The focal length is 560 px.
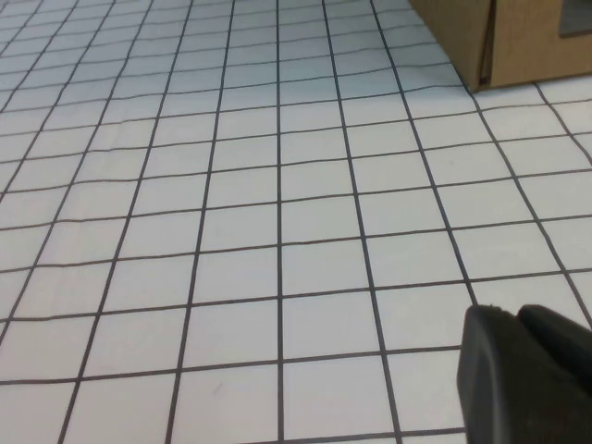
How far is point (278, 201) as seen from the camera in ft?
1.16

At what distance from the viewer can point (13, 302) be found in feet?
1.04

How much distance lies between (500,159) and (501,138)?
0.02 m

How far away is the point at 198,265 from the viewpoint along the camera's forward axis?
12.62 inches

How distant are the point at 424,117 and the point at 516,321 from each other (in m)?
0.32

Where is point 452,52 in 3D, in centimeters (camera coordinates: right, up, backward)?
(12.3, 13.9, -44.9)

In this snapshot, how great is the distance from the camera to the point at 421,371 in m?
0.25

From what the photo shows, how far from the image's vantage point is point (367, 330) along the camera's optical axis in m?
0.27

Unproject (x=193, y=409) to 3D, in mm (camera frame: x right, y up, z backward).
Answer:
(-46, -81, -251)

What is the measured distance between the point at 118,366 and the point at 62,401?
28 mm

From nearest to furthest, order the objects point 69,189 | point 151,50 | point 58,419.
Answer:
point 58,419
point 69,189
point 151,50

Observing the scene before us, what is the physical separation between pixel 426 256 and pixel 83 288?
19.1cm

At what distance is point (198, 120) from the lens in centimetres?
44.3

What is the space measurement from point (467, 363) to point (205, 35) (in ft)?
1.72

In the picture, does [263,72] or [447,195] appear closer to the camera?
[447,195]

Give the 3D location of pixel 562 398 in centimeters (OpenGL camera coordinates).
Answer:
(3.5, -2.3, -7.6)

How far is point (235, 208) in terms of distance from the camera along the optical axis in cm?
35.4

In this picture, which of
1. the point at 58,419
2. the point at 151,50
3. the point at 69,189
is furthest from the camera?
the point at 151,50

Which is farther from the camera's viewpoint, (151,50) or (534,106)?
(151,50)

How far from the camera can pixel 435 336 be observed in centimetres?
26.4

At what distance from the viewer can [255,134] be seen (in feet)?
1.37

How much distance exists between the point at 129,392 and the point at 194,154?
193 millimetres
